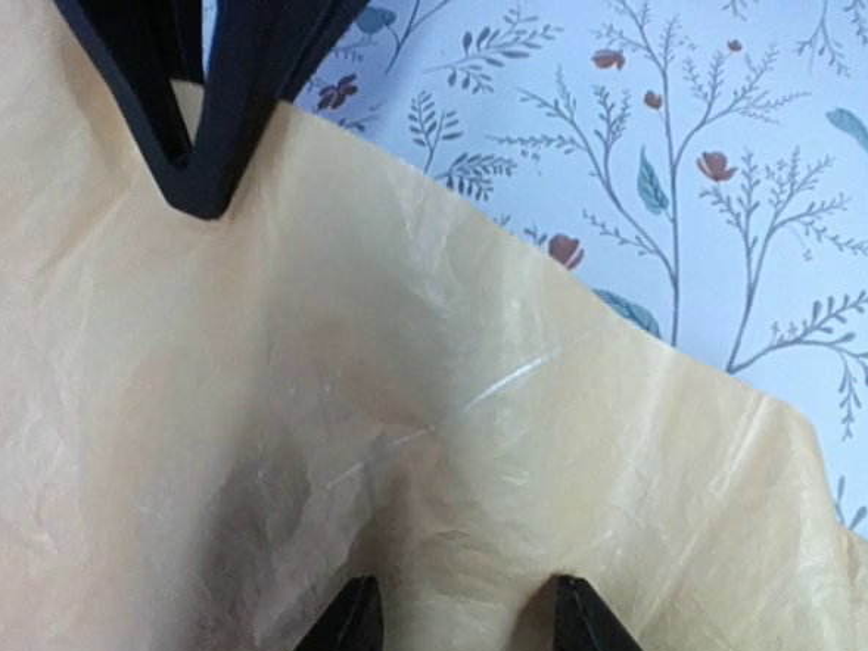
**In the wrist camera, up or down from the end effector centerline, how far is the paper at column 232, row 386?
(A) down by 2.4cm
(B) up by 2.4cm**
(B)

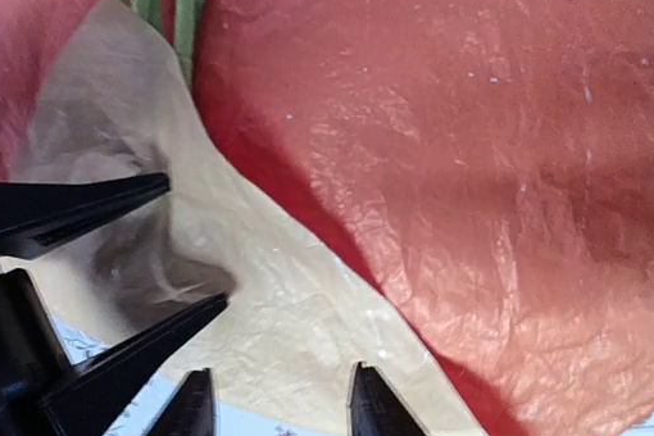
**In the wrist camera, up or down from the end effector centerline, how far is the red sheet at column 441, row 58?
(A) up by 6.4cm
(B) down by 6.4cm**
(A)

